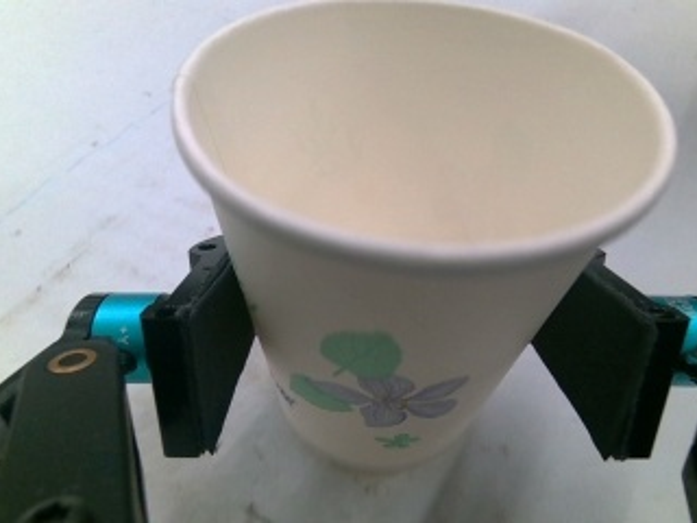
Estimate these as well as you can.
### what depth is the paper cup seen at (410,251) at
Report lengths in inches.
1.9 in

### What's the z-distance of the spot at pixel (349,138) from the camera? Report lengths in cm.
9.1 cm

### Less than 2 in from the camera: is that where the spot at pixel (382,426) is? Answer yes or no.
No

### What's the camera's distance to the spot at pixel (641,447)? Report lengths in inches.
3.0 in

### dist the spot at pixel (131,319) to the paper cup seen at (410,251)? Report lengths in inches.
2.1 in

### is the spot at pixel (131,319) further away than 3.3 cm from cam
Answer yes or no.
Yes

